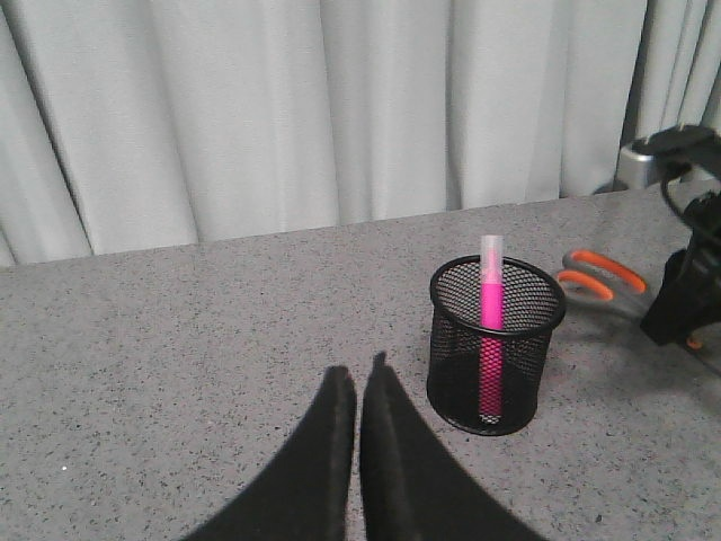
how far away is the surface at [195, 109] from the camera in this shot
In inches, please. About 22.1in
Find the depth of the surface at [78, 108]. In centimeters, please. About 49.9cm
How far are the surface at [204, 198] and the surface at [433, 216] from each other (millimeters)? About 262mm
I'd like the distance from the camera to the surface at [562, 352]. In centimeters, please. About 45.9cm
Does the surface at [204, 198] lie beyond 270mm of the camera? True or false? True
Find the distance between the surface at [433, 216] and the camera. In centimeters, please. About 65.8cm
